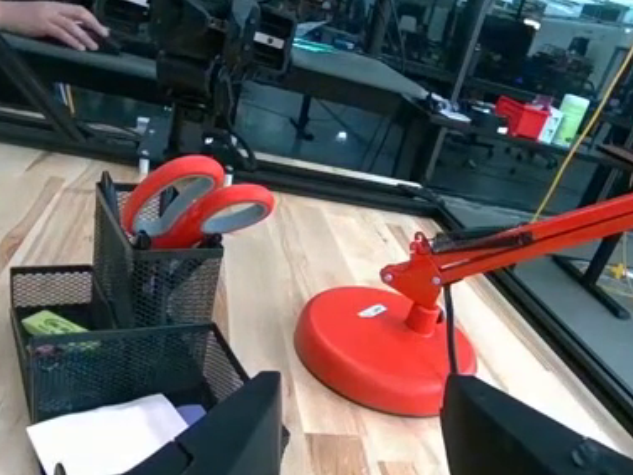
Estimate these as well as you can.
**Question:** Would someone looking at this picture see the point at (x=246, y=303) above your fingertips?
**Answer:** yes

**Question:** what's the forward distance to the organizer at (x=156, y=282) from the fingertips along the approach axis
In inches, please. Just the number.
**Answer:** 7.9

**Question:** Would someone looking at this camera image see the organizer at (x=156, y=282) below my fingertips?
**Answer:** no

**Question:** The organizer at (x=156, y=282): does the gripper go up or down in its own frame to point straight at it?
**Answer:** down

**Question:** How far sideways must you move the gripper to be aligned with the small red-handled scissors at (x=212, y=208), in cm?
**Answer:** 6.7 left

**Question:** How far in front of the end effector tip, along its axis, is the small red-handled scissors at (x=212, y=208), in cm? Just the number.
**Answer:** 19.2

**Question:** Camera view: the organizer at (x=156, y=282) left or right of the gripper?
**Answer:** left

